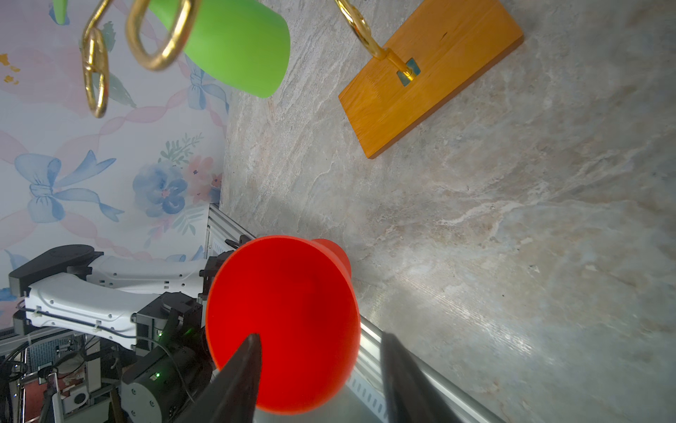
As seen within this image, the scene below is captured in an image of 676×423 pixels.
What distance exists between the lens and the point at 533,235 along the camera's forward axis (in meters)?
0.27

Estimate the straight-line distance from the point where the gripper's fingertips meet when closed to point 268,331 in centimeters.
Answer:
8.5

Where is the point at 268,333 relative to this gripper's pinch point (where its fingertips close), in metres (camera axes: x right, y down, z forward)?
(-0.035, 0.029, 0.071)

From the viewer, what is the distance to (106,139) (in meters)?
0.55

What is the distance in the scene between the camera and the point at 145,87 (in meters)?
0.57

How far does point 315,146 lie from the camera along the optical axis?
1.552 ft

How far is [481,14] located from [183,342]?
52.2 centimetres

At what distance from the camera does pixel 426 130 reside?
0.33 metres

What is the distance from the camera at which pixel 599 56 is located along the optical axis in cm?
22.8

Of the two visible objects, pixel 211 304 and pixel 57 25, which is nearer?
pixel 211 304

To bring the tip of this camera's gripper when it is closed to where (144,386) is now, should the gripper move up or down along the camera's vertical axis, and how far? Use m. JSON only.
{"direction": "down", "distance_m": 0.115}

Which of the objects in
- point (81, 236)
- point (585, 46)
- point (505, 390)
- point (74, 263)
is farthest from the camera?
point (81, 236)

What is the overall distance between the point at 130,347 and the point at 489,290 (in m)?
0.49

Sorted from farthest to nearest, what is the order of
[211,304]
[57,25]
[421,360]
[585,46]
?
[57,25] → [421,360] → [585,46] → [211,304]

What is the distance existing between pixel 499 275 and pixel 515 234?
0.05 metres

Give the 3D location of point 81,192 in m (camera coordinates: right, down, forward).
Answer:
(-0.550, -0.043, 0.547)

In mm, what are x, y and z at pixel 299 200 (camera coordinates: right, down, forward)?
(-44, -22, 511)

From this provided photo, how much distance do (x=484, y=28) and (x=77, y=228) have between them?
85.1 cm

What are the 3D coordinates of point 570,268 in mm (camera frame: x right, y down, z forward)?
(263, 55, 248)

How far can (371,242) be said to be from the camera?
0.40 metres

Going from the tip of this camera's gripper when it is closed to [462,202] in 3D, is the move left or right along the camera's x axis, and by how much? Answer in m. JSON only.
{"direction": "right", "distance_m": 0.188}

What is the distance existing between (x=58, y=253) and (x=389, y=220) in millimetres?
553

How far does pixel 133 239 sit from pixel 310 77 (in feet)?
2.05

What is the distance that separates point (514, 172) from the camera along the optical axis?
27.3cm

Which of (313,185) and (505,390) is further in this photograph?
(313,185)

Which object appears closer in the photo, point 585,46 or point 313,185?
point 585,46

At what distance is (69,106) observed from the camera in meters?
0.49
